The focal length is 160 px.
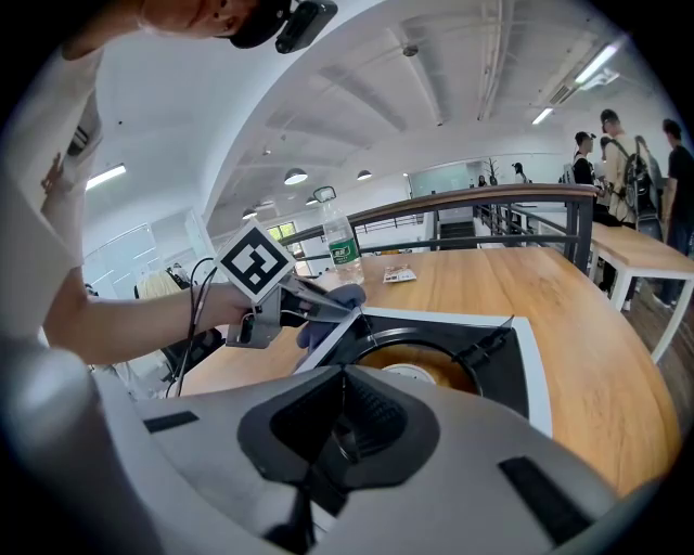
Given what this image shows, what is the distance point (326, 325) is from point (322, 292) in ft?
0.18

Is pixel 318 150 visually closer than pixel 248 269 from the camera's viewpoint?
No

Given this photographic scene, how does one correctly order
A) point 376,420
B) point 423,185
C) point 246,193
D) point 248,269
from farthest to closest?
point 423,185 → point 246,193 → point 248,269 → point 376,420

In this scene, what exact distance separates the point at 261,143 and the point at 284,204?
2.77m

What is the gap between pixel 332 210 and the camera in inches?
18.43

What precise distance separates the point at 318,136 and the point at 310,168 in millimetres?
1469

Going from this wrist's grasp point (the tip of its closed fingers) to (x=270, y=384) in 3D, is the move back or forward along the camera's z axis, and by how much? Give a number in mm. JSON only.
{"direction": "back", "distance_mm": 38}

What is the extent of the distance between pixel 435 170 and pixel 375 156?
77.62 inches

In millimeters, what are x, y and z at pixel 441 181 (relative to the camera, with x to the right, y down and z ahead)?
(3012, -3222, 4298)

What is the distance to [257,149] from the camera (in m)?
2.65

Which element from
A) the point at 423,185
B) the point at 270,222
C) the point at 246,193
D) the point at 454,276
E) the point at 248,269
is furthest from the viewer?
the point at 270,222

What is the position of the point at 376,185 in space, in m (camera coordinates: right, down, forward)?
(1.024, -3.347, 5.126)

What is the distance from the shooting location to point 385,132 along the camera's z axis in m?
3.60

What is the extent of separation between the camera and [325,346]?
21.5 cm

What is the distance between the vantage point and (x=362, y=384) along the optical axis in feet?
0.26

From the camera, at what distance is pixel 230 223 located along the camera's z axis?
4222 mm

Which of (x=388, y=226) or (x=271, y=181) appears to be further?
(x=388, y=226)

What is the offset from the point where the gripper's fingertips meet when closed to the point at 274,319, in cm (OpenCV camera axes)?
(-7.5, -1.1, 6.8)

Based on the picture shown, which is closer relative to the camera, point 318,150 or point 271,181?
point 318,150

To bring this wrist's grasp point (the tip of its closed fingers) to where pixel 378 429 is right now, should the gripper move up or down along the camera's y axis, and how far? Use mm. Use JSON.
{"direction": "down", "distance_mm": 21}

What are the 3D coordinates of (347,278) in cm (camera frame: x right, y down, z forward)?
(0.1, -1.5, 54.4)

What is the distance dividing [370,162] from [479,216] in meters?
3.77

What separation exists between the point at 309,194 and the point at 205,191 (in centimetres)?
425.5

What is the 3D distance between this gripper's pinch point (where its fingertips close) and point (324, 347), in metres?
0.12

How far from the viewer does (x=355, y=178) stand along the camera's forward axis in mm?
5195

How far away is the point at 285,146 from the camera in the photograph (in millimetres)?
3036

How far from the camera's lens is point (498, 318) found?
6.23 inches
